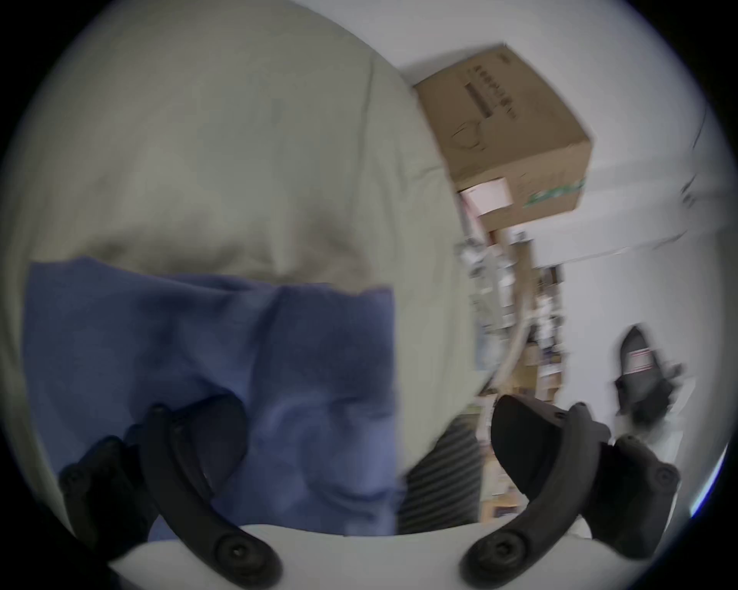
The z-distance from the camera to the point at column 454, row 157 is 574 mm.
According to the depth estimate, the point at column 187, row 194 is 93 mm from the camera.
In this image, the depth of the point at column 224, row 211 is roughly 113 mm.
